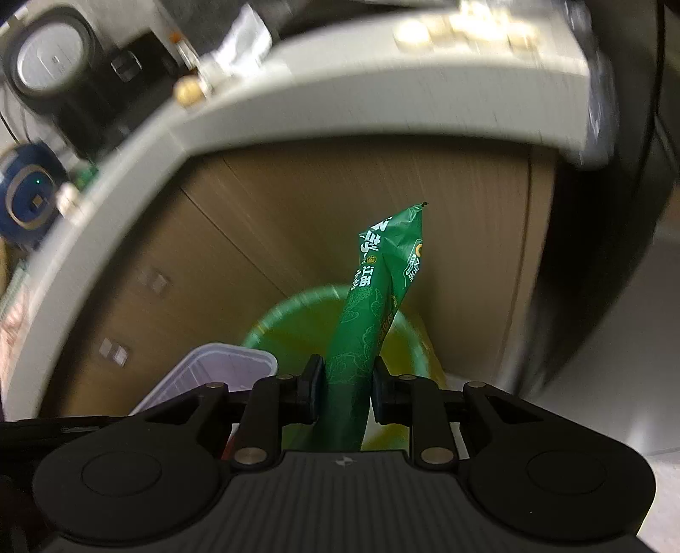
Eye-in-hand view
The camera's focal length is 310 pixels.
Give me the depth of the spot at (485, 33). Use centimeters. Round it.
13 cm.
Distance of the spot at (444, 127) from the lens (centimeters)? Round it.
The camera is 17 cm from the spot at (444, 127).
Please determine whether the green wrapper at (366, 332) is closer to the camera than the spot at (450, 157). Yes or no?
Yes.
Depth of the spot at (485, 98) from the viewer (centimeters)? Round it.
The depth is 13 cm.
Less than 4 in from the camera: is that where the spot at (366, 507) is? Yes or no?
Yes.
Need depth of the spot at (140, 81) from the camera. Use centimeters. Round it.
39 cm or so.
